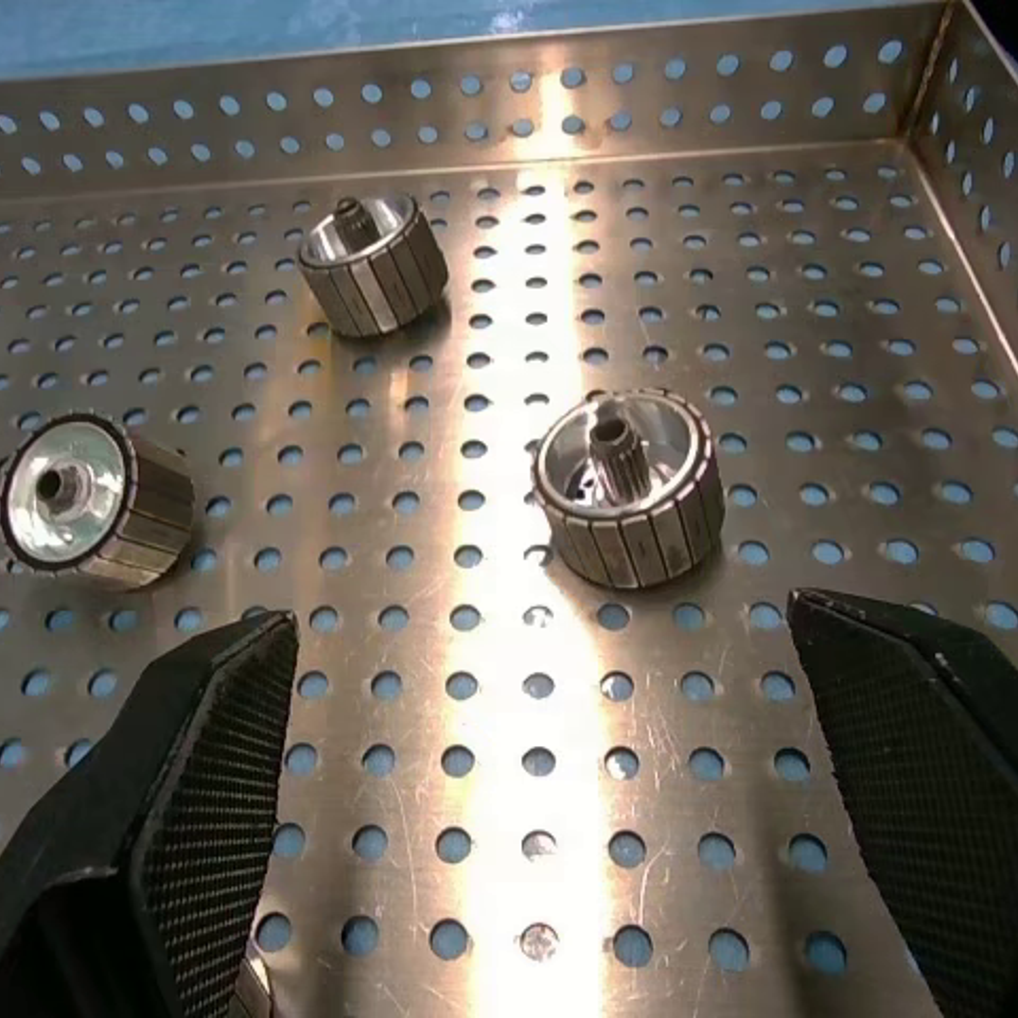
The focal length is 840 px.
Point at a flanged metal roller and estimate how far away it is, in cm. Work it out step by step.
Location: (96, 499)
Edge pixels: (2, 481), (192, 517)
Size in pixels = sqrt((192 - 2)^2 + (517 - 481)^2) = 193 px
True size ≈ 4.3 cm
Distance = focal length * true size / size in pixels = 840 * 4.3 / 193 = 18.7 cm
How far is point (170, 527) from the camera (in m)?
0.192
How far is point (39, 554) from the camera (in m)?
0.183
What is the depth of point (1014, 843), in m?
0.064
